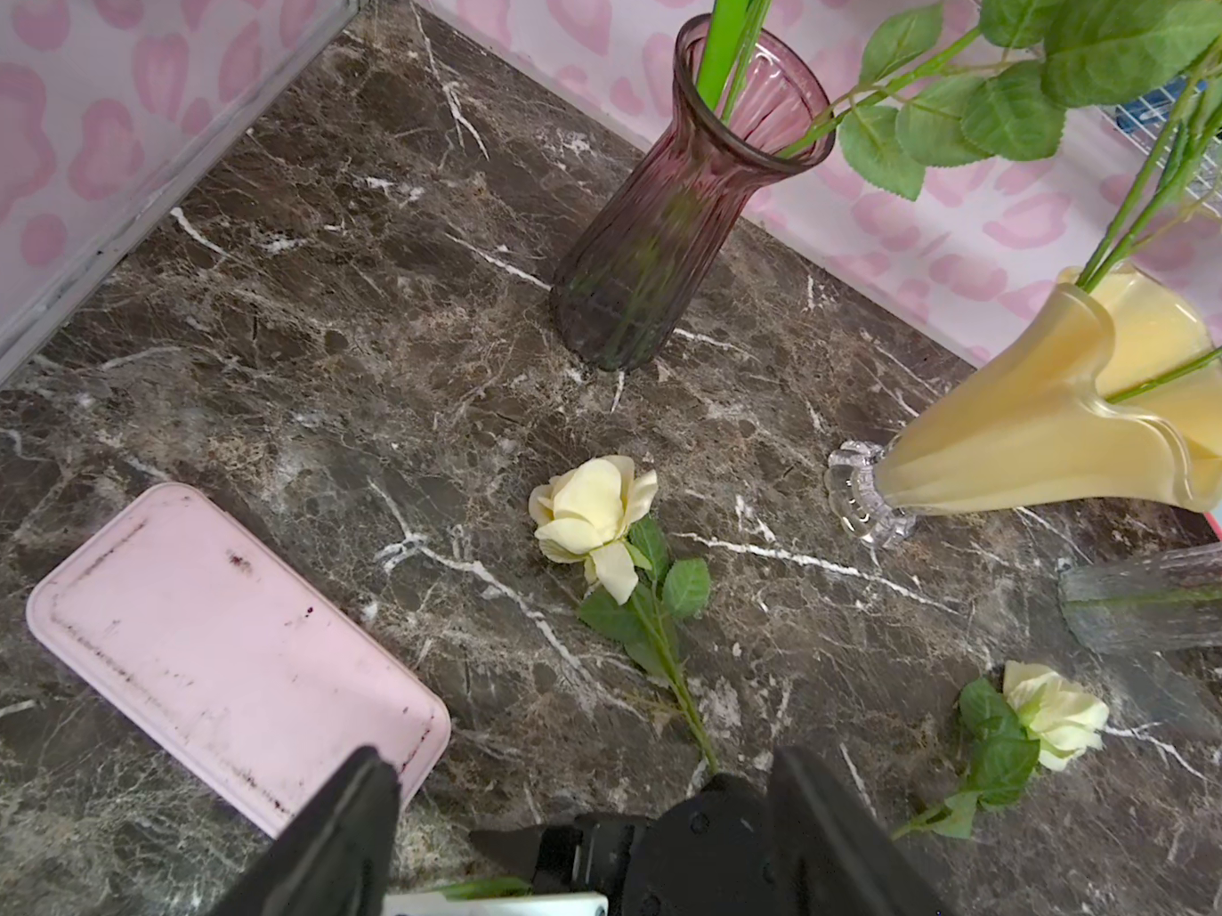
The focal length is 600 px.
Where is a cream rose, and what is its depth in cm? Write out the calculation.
Location: (594, 499)
Edge pixels: (529, 510), (627, 531)
Span in pixels = sqrt((627 - 529)^2 + (531 - 510)^2) = 100 px
Physical span: about 6.5 cm
Distance = focal length * physical span / span in pixels = 600 * 6.5 / 100 = 39.0 cm
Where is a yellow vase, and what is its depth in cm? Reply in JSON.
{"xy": [1026, 436], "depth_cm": 35.8}
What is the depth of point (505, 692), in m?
0.37
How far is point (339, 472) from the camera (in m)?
0.38
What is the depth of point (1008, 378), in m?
0.37
